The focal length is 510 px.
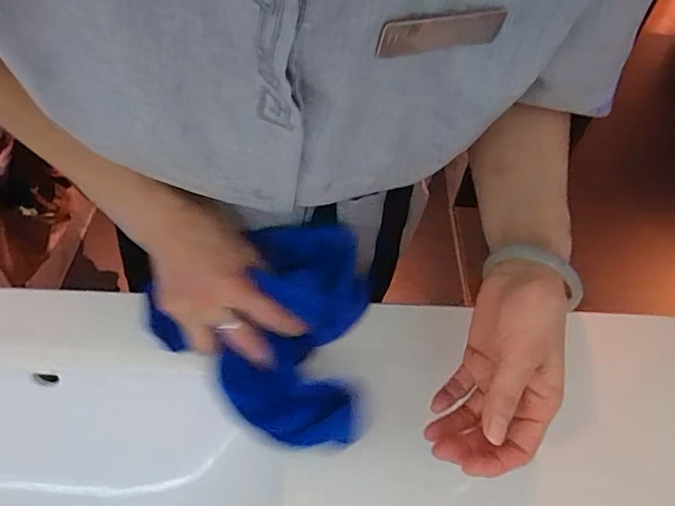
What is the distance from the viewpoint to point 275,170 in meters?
0.304

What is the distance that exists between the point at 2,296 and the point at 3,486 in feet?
0.611

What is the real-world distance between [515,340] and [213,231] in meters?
0.255

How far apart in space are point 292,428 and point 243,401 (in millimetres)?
48

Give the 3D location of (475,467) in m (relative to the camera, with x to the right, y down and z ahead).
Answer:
(0.086, 0.134, 0.318)

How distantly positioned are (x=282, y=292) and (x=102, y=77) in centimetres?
24.5

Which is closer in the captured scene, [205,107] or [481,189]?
[205,107]

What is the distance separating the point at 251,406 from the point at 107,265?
46.91 inches

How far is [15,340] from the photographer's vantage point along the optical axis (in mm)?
498

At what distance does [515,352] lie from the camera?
1.029 ft

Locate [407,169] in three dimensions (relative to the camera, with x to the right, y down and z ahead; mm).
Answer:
(47, -56, 341)

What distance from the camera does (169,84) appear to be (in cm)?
26.0

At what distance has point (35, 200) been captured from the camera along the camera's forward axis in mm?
1011

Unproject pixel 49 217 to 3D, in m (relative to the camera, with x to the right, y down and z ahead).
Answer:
(-0.573, -0.071, 1.027)

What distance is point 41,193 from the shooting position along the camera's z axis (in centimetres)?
101.4

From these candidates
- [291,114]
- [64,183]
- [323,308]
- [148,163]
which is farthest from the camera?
[64,183]

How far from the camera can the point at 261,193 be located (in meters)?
0.328

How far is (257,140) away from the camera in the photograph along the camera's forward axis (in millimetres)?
287

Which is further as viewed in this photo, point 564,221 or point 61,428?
point 61,428

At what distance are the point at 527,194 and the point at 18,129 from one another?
1.278 ft

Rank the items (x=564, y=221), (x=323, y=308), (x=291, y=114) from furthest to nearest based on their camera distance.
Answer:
(x=323, y=308), (x=564, y=221), (x=291, y=114)

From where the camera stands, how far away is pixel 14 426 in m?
0.530

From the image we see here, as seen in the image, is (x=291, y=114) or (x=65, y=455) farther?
(x=65, y=455)
